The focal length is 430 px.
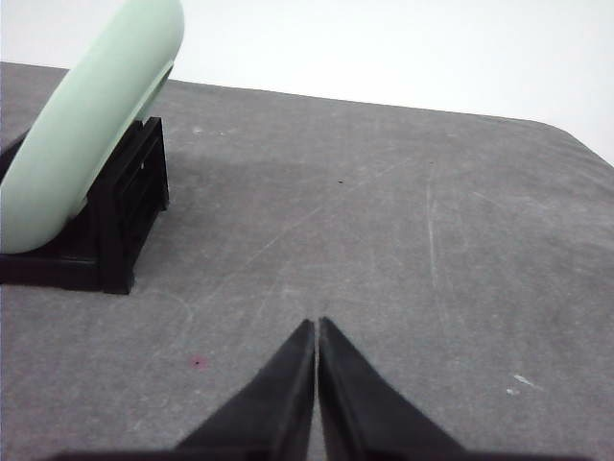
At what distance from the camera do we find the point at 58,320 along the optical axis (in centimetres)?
26.0

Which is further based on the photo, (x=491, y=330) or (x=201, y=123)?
(x=201, y=123)

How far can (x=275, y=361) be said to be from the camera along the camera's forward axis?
0.315 feet

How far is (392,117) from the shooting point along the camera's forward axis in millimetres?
648

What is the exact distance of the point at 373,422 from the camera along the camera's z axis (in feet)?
0.240

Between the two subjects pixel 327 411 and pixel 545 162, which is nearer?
pixel 327 411

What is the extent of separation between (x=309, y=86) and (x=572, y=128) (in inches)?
16.62

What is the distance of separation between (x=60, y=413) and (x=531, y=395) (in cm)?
25.3

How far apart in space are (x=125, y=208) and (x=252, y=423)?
0.766 feet

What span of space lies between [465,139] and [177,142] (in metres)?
0.381

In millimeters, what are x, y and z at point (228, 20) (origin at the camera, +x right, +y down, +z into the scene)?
(-124, -299, 625)

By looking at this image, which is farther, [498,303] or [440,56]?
[440,56]

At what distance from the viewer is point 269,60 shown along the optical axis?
2.144 ft

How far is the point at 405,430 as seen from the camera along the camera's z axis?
0.071 metres

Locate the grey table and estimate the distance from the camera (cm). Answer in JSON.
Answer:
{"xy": [383, 211], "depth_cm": 40.8}

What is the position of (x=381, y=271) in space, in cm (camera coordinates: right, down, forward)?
(5.1, 3.2, 33.3)

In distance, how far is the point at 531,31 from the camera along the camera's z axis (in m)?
0.622

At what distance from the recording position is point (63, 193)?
21.7cm
